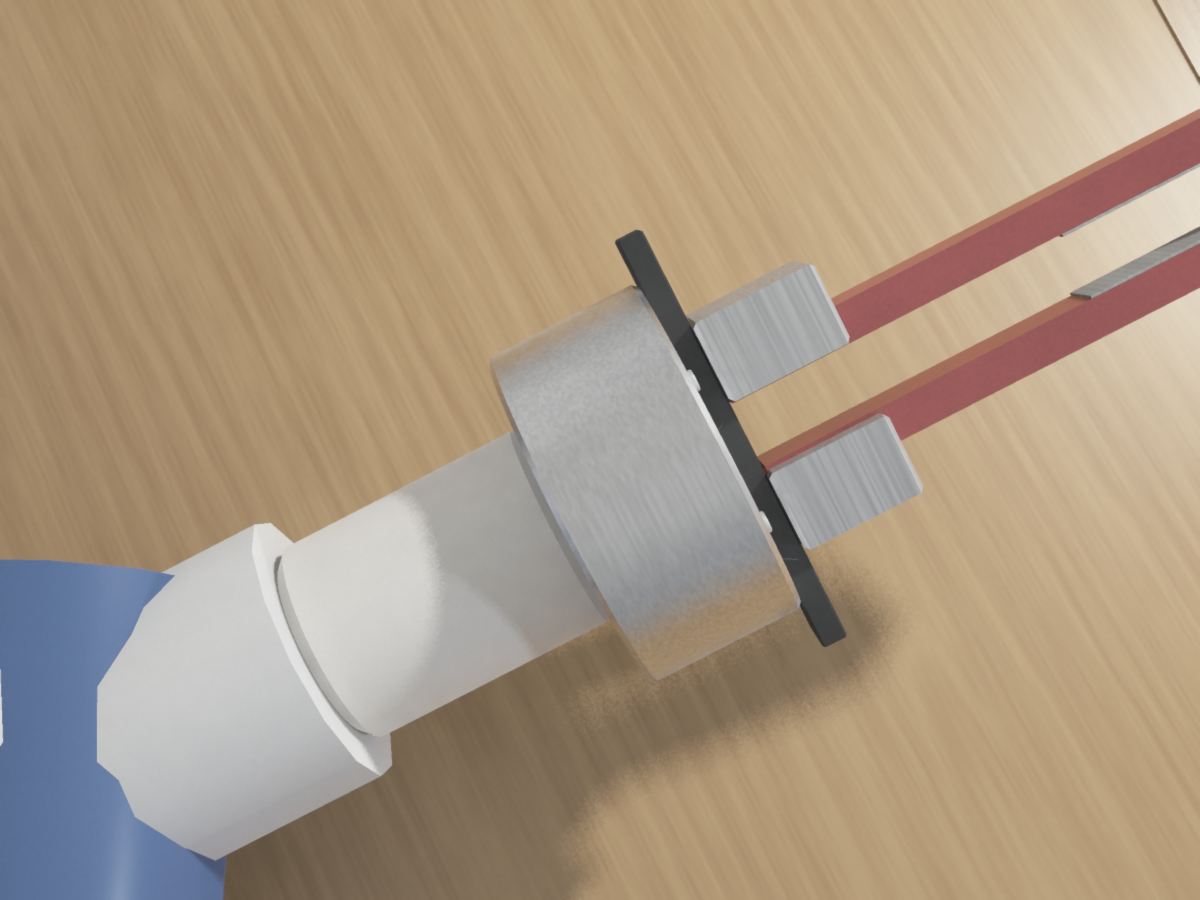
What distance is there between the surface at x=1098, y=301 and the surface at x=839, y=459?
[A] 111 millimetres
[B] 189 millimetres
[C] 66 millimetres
[C] 66 millimetres

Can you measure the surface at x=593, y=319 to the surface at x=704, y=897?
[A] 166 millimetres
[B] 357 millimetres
[A] 166 millimetres

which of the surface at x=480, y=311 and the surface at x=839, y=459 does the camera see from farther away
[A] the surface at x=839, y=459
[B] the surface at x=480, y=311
[B] the surface at x=480, y=311

